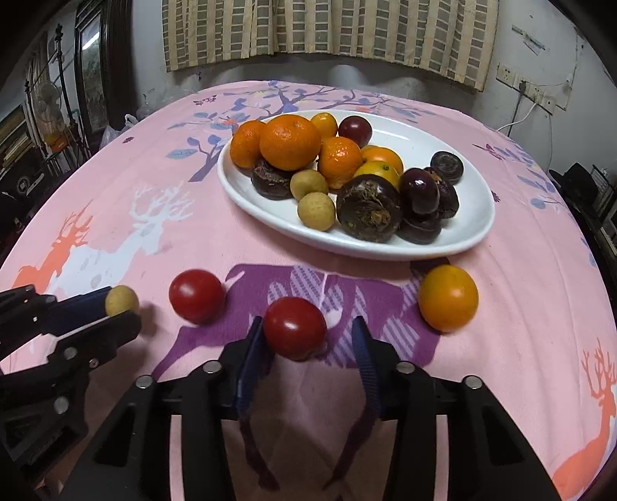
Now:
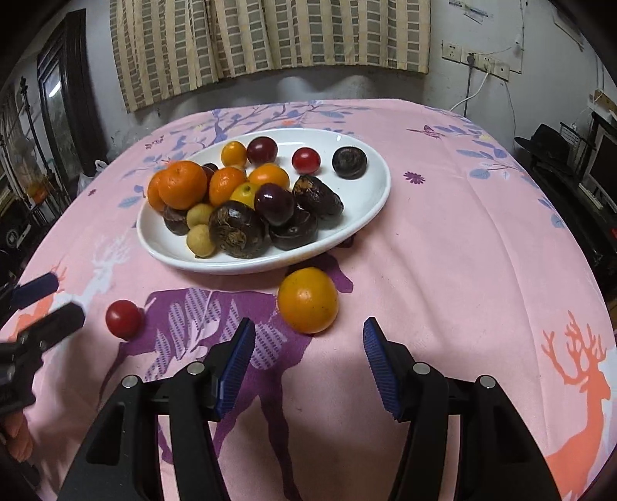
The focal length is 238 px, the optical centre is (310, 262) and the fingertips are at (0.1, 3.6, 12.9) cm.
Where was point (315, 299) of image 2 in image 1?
[465, 299]
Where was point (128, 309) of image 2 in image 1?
[208, 283]
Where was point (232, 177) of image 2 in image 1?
[350, 149]
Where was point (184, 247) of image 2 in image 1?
[288, 215]
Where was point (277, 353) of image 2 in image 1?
[411, 351]
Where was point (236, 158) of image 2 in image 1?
[327, 131]
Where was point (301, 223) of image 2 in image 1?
[435, 217]
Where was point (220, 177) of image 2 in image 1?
[337, 146]
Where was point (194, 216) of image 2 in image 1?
[304, 181]
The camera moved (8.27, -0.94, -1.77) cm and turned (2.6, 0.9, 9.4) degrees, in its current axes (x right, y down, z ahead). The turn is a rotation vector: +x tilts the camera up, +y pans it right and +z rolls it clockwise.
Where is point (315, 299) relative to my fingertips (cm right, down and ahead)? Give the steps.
In image 1: (465, 299)
Lens distortion: too large to triangulate
Depth: about 12.4 cm
Right of the camera = (x - centre x) * depth / focal length = (315 - 310) * 12.4 / 238 = 0.3 cm
Down from the camera = (y - centre y) * depth / focal length = (299 - 262) * 12.4 / 238 = 1.9 cm
Offset = (right, down, depth) - fingertips = (0.3, 1.9, 12.4) - (0.1, 3.6, 12.9) = (0.2, -1.7, -0.5) cm
If I closed now, would that point be between the fingertips? maybe
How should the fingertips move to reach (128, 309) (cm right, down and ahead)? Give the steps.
In image 1: (208, 283)
Lens distortion: too large to triangulate
Depth: about 13.6 cm
Right of the camera: about -13.4 cm
Down from the camera: about 3.5 cm
Offset = (right, down, depth) - fingertips = (-13.4, 3.5, 13.6) - (0.1, 3.6, 12.9) = (-13.5, -0.1, 0.7) cm
If I closed now, would that point be between the fingertips? no
